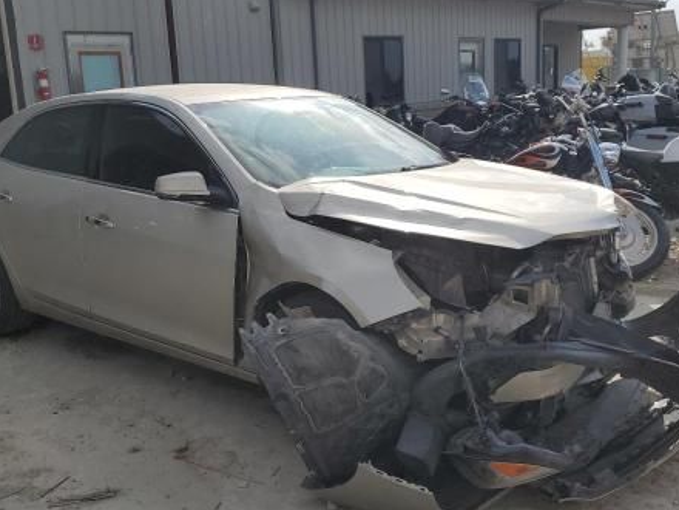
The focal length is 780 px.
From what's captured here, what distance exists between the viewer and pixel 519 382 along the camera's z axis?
2763 millimetres

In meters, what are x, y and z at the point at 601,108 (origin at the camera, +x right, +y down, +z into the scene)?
(2.93, -1.64, 9.03)

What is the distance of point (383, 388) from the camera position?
2864mm

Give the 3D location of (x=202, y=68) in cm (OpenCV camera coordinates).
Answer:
(-201, -274, 1148)

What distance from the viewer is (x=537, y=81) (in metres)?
19.5

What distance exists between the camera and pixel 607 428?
305cm

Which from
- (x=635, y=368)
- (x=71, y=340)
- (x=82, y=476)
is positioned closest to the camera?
(x=635, y=368)

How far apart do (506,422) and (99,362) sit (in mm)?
2674

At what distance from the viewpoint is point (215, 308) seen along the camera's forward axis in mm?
3540

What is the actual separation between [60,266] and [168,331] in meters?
0.96

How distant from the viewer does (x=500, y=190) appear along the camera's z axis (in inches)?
136

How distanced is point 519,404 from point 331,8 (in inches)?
453

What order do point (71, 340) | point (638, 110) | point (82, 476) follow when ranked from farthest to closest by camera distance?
point (638, 110) > point (71, 340) > point (82, 476)

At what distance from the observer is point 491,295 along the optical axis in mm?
3070

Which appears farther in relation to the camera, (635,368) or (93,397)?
(93,397)

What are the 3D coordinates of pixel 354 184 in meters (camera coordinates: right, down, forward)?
(0.06, -0.30, 3.41)

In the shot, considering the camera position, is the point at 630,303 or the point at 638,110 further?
the point at 638,110

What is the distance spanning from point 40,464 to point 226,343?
100 centimetres

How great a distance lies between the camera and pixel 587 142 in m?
6.72

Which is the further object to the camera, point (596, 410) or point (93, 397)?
point (93, 397)

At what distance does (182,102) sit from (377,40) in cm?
1125

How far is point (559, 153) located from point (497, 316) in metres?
3.92

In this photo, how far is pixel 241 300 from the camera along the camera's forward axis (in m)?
3.45
